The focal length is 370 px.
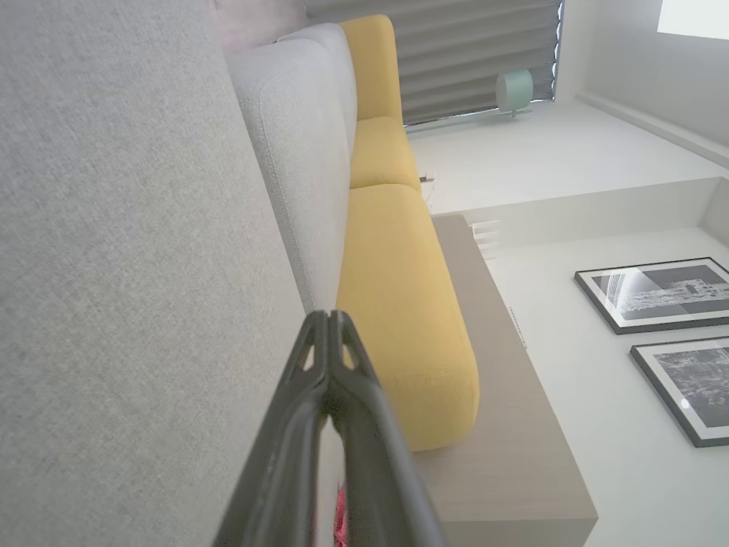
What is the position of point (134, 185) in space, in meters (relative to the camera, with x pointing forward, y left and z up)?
(0.182, 0.119, 0.046)

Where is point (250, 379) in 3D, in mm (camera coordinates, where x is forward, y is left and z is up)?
(286, 91, -85)

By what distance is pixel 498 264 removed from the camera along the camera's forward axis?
2.112m

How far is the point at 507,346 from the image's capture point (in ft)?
4.138

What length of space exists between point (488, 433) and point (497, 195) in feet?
4.959

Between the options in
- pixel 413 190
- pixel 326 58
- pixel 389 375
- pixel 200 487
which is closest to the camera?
pixel 200 487

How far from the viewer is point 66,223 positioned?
5.49 inches

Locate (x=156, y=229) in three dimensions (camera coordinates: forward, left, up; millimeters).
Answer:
(194, 115, 25)

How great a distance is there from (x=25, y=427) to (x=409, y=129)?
12.236ft

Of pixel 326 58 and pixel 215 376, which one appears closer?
pixel 215 376

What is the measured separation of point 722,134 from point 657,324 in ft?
5.024

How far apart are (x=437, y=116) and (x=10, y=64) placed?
395.0 centimetres

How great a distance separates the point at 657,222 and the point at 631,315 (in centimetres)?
82.4

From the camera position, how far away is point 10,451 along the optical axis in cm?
10.9

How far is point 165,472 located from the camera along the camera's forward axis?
0.179m

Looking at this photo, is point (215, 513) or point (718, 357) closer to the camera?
point (215, 513)

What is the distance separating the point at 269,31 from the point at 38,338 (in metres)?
2.210

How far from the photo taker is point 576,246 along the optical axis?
214.8 centimetres

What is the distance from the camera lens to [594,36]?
3.362 m

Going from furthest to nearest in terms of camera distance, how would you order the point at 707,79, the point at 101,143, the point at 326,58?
the point at 707,79
the point at 326,58
the point at 101,143

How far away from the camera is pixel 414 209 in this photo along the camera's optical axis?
1.505 meters

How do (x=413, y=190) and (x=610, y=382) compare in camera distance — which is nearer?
(x=610, y=382)

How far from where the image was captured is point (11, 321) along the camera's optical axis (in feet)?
0.375
